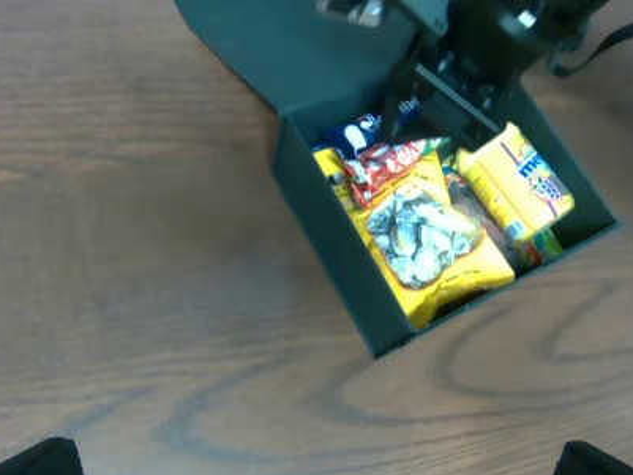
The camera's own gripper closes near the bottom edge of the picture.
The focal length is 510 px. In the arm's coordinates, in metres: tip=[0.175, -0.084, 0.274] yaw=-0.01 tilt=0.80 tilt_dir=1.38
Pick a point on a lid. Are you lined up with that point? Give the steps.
Lid: at (307, 57)
Spot straight below the gripper: (237, 460)
Offset right in the picture: about 0.042 m
Offset up in the picture: about 0.350 m
Picture right, in the arm's axes = (cos(yaw), sin(yaw)) = (cos(-0.01), sin(-0.01)) = (1.000, -0.010)
Picture up, in the arm's axes = (-sin(yaw), cos(yaw)) = (0.010, 1.000)
Move = offset right * picture right + offset up * picture up = 0.042 * (1.000, -0.010) + 0.350 * (0.010, 1.000) = (0.045, 0.350) m
Target = tip + move = (0.175, -0.084) + (0.045, 0.350) = (0.220, 0.266) m
Length of the move = sqrt(0.045^2 + 0.350^2) = 0.353 m
Lined up (within 0.02 m)? 0.353 >= 0.02, so no
